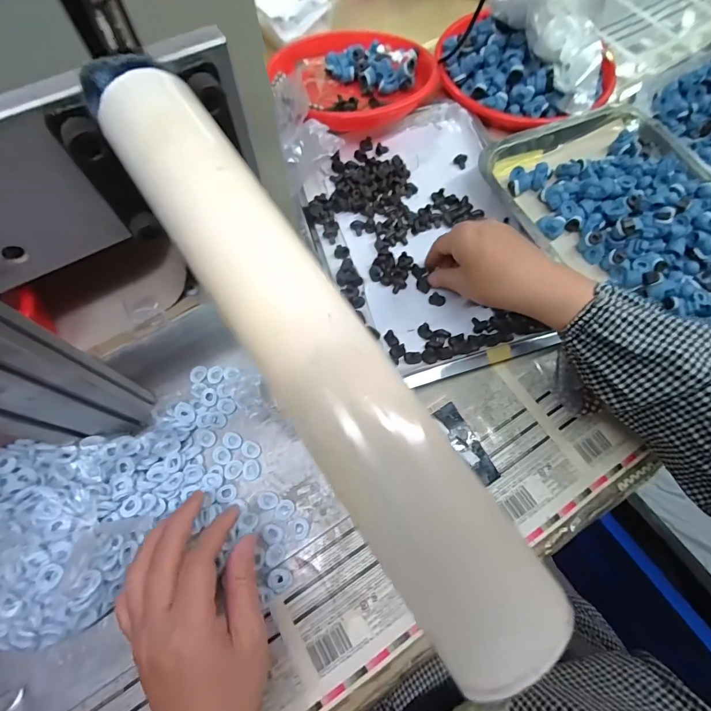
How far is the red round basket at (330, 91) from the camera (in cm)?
50.2
